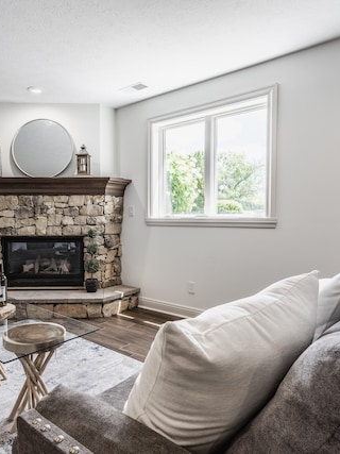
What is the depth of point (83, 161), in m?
4.14
